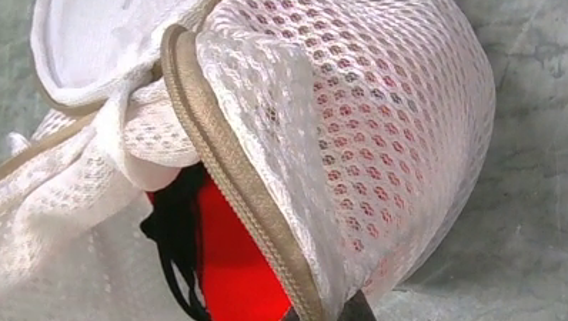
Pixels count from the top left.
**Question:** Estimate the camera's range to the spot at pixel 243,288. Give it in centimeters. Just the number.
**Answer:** 23.3

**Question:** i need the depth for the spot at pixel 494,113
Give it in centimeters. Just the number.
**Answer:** 22.3

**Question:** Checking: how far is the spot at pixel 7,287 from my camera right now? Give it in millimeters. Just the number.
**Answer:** 200

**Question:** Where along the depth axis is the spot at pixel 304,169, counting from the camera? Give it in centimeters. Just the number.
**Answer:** 12.7

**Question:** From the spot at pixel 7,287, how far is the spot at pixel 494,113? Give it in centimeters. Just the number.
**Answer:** 17.4

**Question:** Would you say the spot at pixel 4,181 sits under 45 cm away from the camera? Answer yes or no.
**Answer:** yes

